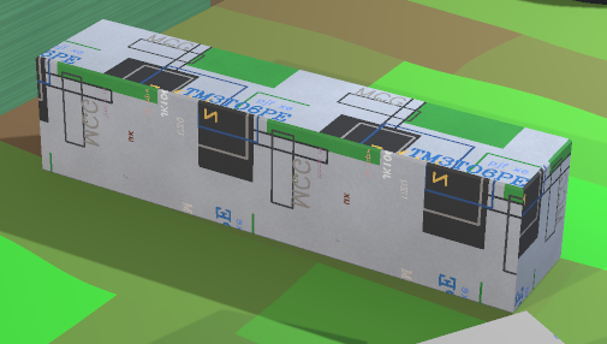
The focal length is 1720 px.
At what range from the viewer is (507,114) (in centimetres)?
65.3

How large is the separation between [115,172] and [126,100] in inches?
1.16

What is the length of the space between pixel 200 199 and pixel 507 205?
11.4cm

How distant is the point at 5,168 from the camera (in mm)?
610

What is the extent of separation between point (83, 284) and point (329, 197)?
0.082 meters

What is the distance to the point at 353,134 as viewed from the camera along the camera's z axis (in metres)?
0.540

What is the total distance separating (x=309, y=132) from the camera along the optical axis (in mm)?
542

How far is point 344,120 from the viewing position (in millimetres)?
548

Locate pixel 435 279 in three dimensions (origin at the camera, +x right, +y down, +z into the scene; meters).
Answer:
(0.042, 0.034, 0.541)

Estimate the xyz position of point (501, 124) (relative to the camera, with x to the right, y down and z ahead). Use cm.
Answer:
(6.3, -1.5, 54.8)

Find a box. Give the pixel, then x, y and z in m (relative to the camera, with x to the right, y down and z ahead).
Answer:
[308,160], at (0.002, -0.004, 0.547)

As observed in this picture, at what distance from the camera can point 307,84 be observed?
0.571 m

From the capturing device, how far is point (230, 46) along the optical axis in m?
0.705

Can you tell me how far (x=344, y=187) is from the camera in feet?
1.784
